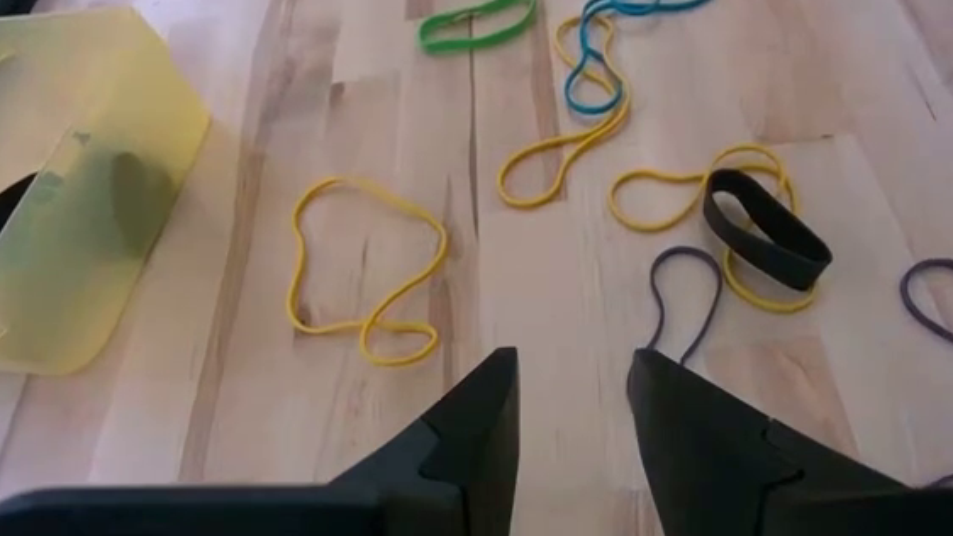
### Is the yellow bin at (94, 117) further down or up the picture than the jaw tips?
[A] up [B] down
[A]

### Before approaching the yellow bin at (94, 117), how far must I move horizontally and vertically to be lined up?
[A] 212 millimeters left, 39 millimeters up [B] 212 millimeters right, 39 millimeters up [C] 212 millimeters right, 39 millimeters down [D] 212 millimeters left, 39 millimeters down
[A]

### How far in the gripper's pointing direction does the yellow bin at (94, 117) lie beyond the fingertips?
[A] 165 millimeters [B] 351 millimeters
[A]

